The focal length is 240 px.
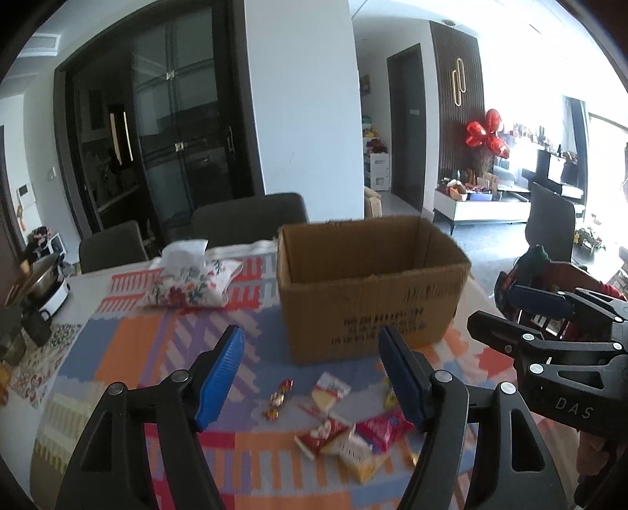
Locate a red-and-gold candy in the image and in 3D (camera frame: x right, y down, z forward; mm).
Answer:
(280,396), at (-38, 159, 266)

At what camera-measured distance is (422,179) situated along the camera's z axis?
8.351ft

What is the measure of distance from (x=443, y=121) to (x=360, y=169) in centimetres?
141.1

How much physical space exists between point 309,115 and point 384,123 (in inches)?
101.59

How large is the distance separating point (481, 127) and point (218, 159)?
243.3 cm

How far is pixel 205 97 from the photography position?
104.8 centimetres

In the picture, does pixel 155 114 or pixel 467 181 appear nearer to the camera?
pixel 155 114

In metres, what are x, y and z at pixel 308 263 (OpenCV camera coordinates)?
(-0.005, -0.005, 0.388)

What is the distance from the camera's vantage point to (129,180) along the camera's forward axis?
2401 mm

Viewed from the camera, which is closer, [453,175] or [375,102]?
[453,175]

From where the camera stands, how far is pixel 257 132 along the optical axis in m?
1.129

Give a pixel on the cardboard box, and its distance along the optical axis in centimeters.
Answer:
(369, 282), 23.7 centimeters

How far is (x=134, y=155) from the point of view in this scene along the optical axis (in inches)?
44.42

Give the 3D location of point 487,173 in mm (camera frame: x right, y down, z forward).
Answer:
(1864, -983, 1916)

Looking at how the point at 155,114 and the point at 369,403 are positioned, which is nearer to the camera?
the point at 369,403

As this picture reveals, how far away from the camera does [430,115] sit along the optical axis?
1918mm

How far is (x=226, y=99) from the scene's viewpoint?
1.069m

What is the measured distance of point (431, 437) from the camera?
0.156 feet

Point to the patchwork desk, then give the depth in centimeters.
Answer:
[130,354], 33.7 centimeters

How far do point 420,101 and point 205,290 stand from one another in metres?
2.934

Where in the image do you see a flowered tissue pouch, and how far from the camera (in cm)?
[192, 282], 42.2 cm
